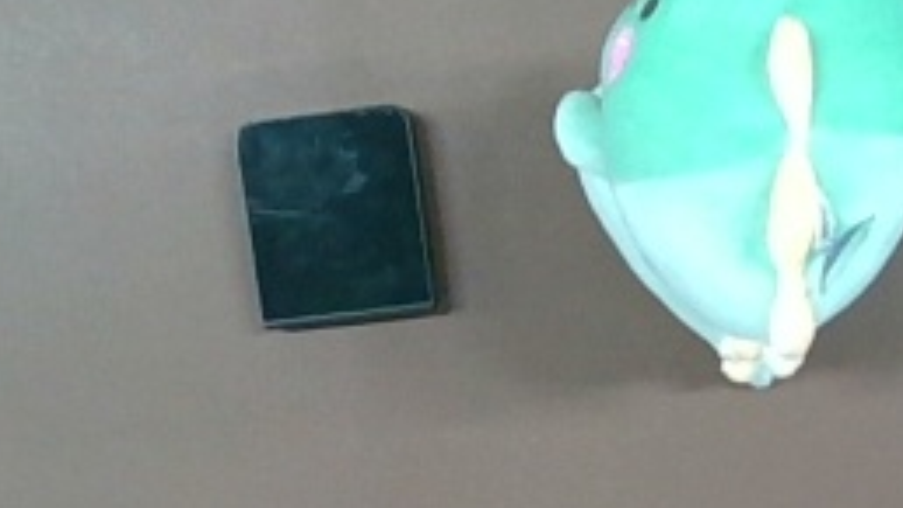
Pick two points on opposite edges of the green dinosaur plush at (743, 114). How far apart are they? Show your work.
Actual size ~ 10.5 cm
Edges: (623, 12), (895, 243)
Apparent size = sqrt((895 - 623)**2 + (243 - 12)**2) = 357 px
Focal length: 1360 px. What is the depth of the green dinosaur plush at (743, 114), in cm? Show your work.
Depth = focal length * actual size / apparent size = 1360 * 10.5 / 357 = 40.0 cm
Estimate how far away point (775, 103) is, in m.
0.372
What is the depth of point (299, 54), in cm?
55.2
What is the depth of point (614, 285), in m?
0.561
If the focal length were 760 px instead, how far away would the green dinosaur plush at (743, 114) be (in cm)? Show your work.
Depth = focal length * actual size / apparent size = 760 * 10.5 / 357 = 22.4 cm
